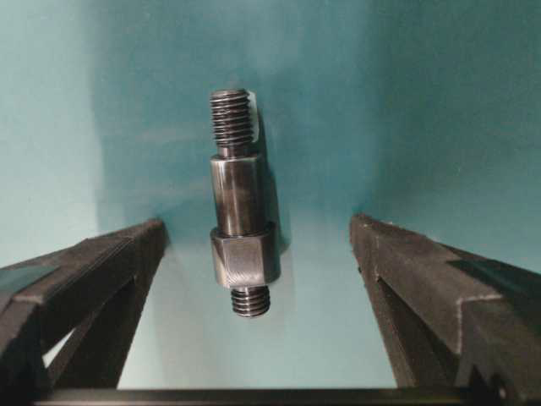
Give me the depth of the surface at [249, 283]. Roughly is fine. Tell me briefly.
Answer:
Maybe 15 cm.
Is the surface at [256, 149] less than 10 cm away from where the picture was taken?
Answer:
No.
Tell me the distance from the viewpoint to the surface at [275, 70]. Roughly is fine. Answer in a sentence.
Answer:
The camera is 15 cm from the surface at [275, 70].
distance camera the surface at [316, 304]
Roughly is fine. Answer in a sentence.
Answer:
The depth is 17 cm.
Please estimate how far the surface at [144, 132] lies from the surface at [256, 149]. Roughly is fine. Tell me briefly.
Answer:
approx 3 cm
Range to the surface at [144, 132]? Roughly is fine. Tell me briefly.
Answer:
15 cm or so.
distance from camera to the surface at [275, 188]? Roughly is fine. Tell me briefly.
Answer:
16 cm.
